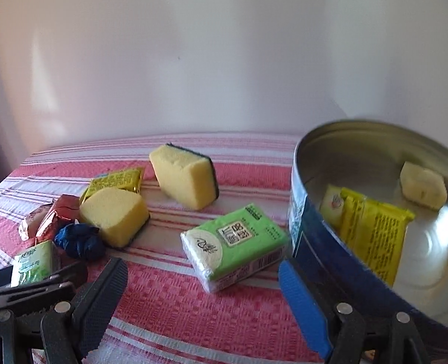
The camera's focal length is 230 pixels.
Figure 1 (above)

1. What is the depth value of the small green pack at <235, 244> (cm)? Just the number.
14.3
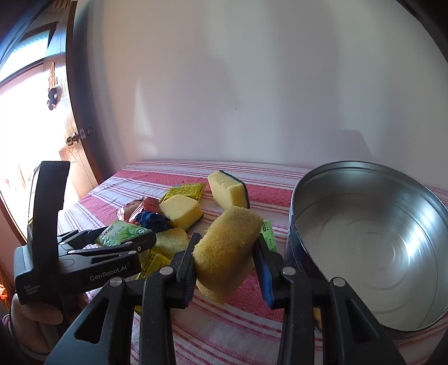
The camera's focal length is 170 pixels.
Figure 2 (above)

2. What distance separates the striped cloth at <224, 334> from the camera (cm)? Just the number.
12.1
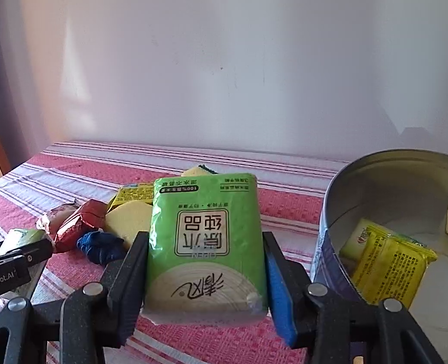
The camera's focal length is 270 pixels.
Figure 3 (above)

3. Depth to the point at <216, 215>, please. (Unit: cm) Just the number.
10.7
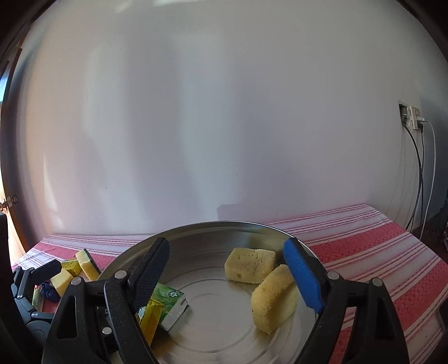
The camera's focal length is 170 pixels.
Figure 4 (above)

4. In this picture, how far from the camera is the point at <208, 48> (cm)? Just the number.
26.8
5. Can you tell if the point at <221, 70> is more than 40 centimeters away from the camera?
No
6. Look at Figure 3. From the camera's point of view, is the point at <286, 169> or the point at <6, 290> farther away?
point at <286, 169>
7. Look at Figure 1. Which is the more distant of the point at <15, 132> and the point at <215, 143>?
point at <15, 132>
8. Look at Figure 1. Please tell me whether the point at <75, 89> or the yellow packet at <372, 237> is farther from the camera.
point at <75, 89>
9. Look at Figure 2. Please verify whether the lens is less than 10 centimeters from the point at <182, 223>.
No
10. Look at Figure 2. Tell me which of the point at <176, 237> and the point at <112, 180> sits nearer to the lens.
point at <176, 237>
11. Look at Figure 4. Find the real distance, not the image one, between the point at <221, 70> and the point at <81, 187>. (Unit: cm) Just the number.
47.8
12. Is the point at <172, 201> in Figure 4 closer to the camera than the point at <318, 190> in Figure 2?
No
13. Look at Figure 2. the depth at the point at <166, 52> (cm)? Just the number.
34.7
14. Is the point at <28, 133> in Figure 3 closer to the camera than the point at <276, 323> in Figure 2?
No
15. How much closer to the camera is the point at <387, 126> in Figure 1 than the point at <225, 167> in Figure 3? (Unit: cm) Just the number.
16.8
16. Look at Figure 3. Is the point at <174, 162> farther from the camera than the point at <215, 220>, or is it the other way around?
point at <174, 162>
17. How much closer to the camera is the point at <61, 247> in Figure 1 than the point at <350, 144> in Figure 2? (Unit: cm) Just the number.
12.9
